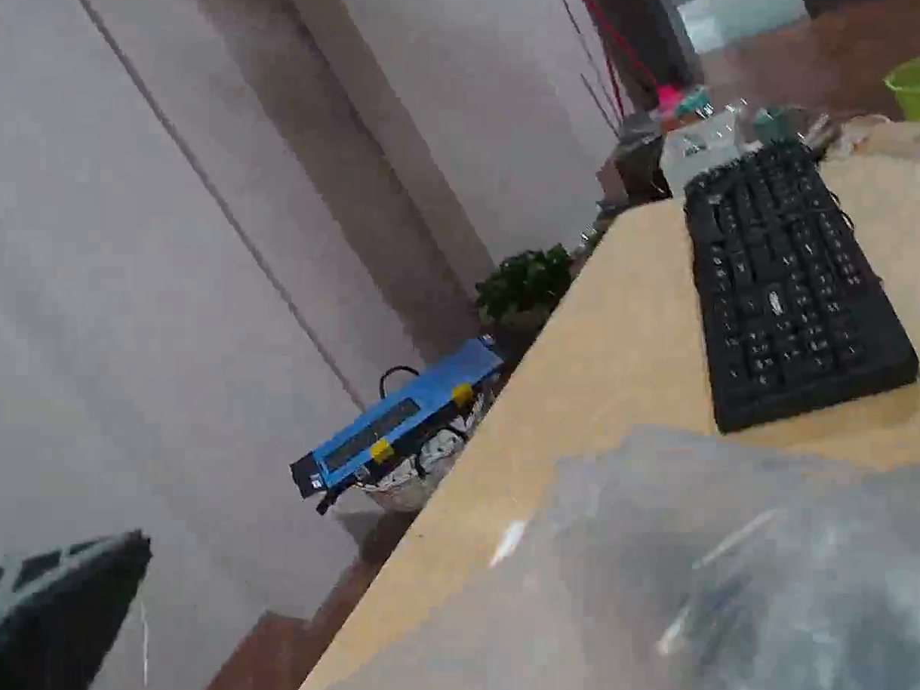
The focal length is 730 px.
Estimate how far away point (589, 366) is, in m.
0.66
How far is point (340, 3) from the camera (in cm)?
217.4
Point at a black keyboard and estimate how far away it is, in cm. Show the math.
Position in the image: (800, 325)
Endpoints: (700, 302), (864, 257)
Apparent size = sqrt((864 - 700)^2 + (302 - 257)^2) = 170 px
Real size: about 12.9 cm
Depth = focal length * real size / apparent size = 730 * 12.9 / 170 = 55.4 cm
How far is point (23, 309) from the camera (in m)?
1.55
